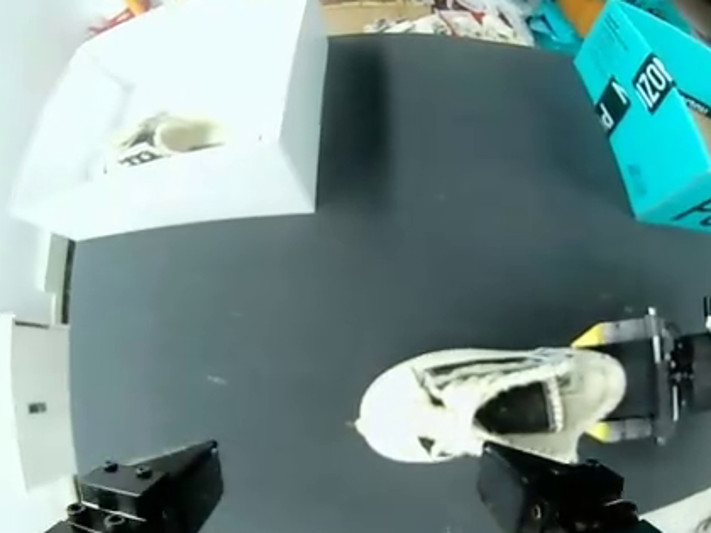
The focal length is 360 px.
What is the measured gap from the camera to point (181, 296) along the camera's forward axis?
37.9 centimetres

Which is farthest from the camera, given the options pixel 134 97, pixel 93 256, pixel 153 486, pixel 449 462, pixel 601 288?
pixel 134 97

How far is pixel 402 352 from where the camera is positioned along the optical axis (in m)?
0.34

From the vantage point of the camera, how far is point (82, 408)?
0.36m

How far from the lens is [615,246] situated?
352 mm

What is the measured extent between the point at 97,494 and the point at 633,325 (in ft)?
1.33

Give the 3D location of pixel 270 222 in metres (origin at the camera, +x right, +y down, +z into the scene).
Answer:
(-0.094, -0.050, 0.390)

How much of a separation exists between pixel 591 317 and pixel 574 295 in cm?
3.3

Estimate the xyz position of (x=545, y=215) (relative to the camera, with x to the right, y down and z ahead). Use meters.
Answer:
(0.217, -0.065, 0.368)

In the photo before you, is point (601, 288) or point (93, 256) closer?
point (601, 288)

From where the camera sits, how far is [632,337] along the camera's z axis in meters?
0.27

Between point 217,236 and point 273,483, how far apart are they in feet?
0.93

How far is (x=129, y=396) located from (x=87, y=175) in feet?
1.14

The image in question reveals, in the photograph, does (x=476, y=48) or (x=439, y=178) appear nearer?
(x=439, y=178)

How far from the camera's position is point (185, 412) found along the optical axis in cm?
34.5

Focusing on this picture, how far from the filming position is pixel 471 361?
0.30m

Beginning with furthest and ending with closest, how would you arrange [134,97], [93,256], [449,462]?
1. [134,97]
2. [93,256]
3. [449,462]

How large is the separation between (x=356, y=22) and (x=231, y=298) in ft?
5.04

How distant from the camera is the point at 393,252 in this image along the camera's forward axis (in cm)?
37.1

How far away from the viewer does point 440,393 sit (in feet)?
0.89

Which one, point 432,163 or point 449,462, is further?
point 432,163

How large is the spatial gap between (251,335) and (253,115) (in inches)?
11.22

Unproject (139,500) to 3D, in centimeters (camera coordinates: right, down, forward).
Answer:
(-4.6, 4.7, 5.3)
